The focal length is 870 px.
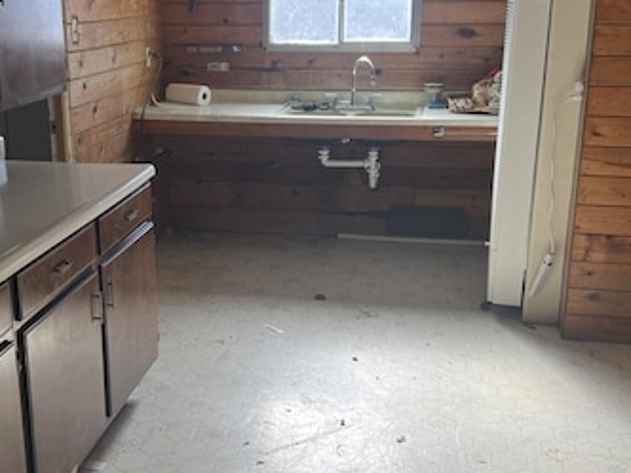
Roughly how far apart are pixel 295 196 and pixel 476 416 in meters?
2.44

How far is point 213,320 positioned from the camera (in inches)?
153

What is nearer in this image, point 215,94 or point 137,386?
point 137,386

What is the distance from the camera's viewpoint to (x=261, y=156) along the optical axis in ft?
17.1

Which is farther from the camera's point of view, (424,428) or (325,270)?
(325,270)

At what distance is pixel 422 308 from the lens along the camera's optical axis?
161 inches

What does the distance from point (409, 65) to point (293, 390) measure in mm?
2463

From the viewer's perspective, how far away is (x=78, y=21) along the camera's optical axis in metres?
3.77

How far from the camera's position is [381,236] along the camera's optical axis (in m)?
5.19

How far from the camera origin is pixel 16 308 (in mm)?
2017

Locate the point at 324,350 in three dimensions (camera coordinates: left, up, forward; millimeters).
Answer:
(-33, -470, 3593)

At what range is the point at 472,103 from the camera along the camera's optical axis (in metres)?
4.69

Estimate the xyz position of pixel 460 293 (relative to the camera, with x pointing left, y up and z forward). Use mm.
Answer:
(-707, -280, 4324)

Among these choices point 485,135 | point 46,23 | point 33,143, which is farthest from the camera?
point 485,135

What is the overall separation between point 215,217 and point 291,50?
1097mm

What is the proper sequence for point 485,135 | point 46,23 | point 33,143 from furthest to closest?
point 485,135, point 33,143, point 46,23

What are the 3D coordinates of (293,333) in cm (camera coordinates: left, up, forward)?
(10, -42, 375)

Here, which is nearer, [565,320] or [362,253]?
[565,320]

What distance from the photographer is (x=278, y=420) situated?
2.99 meters

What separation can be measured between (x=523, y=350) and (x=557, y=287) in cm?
38

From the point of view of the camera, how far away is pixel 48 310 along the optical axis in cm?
220

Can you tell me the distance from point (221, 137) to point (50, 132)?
161cm

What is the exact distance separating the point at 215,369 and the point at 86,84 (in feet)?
4.85
